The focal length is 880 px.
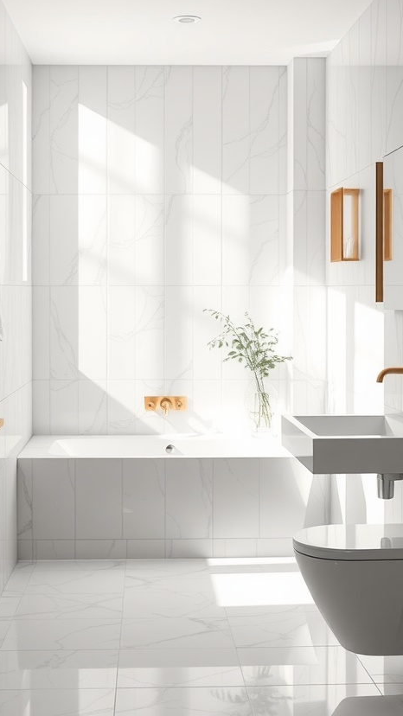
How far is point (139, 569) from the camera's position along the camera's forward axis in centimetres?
450

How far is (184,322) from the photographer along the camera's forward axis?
537 cm

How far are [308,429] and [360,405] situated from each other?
1.06m

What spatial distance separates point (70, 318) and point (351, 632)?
2.89 m

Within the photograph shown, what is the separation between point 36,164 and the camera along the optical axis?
5275mm

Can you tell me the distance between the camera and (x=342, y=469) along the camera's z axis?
117 inches

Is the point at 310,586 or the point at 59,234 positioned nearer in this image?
the point at 310,586

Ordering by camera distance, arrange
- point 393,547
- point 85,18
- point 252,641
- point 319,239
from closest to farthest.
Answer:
point 393,547
point 252,641
point 85,18
point 319,239

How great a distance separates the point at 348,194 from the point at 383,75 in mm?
700

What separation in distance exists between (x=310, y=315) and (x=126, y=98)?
172 centimetres

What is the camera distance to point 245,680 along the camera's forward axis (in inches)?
125

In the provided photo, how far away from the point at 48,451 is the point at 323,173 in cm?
224

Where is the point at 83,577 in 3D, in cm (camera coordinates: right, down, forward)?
(-59, 109, 437)

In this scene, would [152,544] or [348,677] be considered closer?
[348,677]

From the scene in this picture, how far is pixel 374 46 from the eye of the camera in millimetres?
4084

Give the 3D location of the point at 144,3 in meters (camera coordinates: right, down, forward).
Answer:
(-0.27, -1.67, 4.11)

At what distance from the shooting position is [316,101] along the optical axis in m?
5.09

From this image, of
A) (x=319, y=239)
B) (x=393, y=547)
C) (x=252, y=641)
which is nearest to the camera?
(x=393, y=547)

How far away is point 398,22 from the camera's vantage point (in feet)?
12.2

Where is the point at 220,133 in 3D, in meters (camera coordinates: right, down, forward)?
(0.12, -1.37, 5.33)

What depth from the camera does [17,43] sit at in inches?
181

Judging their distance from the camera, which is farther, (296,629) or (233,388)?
(233,388)

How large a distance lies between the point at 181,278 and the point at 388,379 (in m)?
1.86
